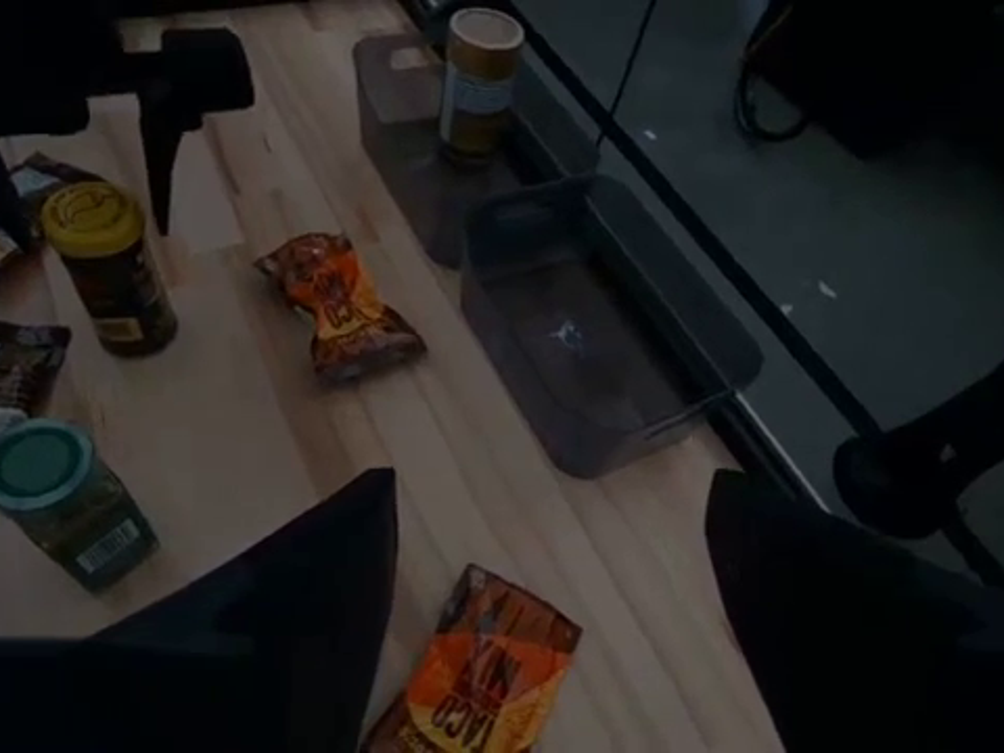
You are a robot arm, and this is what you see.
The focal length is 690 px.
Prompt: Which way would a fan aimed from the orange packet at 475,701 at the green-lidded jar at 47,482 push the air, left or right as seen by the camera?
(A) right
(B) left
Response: B

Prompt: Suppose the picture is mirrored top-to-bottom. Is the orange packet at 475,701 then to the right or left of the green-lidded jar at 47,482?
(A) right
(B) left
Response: A

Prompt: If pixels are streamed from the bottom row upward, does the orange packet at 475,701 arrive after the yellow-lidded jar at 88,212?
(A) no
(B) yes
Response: A

